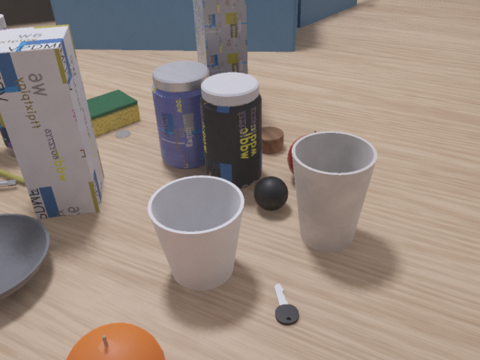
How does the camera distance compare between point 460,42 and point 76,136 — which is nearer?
point 76,136

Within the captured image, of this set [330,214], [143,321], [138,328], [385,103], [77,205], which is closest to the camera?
[138,328]

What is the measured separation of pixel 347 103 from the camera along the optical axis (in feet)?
2.575

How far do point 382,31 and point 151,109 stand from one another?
1.952ft

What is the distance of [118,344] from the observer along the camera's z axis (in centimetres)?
33.1

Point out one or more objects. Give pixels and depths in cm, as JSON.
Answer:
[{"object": "jar", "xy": [232, 127], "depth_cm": 54.2}, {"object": "cup", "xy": [196, 213], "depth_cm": 48.9}]

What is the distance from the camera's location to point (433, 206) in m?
0.555

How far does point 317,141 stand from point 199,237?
0.171 metres

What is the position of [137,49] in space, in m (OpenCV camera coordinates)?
(-0.221, -0.281, 1.034)

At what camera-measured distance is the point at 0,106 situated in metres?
0.478

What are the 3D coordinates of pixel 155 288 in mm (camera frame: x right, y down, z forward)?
(-82, 105, 465)

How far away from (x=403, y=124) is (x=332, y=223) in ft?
1.045

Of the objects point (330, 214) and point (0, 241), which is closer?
point (330, 214)

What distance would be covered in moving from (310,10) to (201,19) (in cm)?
55.1

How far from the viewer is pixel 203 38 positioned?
64.7 cm

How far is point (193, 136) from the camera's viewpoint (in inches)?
23.82

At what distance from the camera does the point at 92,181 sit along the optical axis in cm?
54.4

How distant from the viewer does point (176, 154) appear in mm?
620
